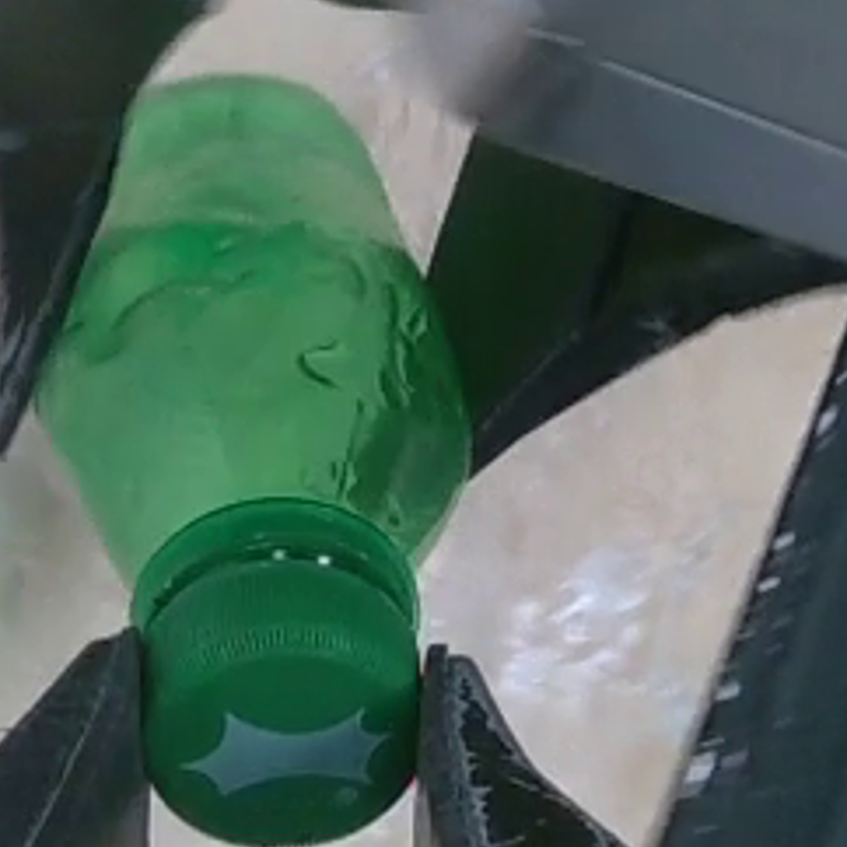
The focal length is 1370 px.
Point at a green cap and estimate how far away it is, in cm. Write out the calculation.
Location: (281, 645)
Edges: (280, 505), (280, 845)
Apparent size = 845 - 505 = 340 px
Actual size: about 3.6 cm
Depth = focal length * actual size / apparent size = 1370 * 3.6 / 340 = 14.5 cm
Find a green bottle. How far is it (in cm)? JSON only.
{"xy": [250, 400], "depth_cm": 16.9}
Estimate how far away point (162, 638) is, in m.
0.139
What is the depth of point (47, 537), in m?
0.327
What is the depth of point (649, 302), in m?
0.176
